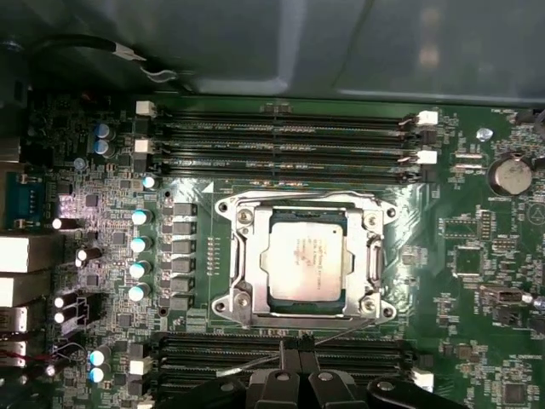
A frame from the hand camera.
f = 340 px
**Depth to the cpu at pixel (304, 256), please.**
From the lens, the cpu at pixel (304, 256) is about 18.2cm away.

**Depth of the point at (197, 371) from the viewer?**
The depth of the point at (197, 371) is 18.5cm.

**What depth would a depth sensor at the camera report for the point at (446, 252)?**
The depth of the point at (446, 252) is 19.0cm.

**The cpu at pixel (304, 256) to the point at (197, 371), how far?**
Straight-line distance, the cpu at pixel (304, 256) to the point at (197, 371): 8.7cm.

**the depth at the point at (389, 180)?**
Relative to the camera, the point at (389, 180) sits at a depth of 18.7cm.

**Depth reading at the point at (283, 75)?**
The distance between the lens and the point at (283, 75) is 17.0cm.

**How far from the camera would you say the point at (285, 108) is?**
The camera is separated from the point at (285, 108) by 18.9cm.

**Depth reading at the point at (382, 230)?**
The distance from the camera to the point at (382, 230) is 18.4cm.

